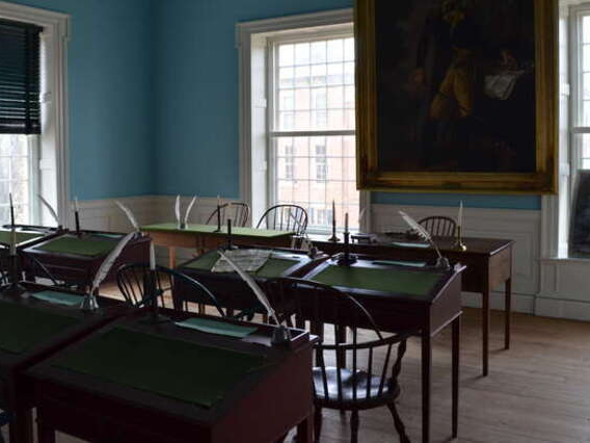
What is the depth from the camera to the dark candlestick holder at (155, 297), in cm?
228.9
